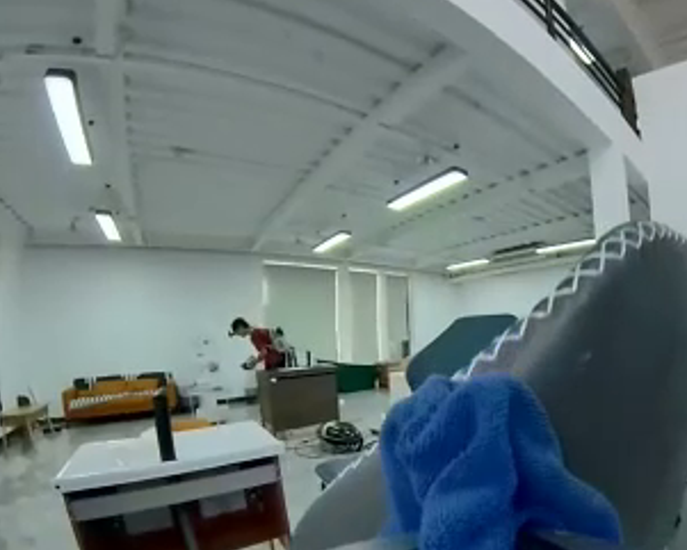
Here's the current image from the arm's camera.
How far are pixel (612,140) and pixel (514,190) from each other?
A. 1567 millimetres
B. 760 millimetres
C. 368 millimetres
A
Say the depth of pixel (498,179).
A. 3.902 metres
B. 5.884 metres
A
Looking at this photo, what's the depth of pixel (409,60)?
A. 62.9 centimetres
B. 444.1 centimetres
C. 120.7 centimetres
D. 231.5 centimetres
D
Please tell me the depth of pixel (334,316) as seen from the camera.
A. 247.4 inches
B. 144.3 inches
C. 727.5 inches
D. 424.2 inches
A
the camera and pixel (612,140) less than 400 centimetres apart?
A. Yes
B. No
A
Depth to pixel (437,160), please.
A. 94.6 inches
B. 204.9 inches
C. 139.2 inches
C
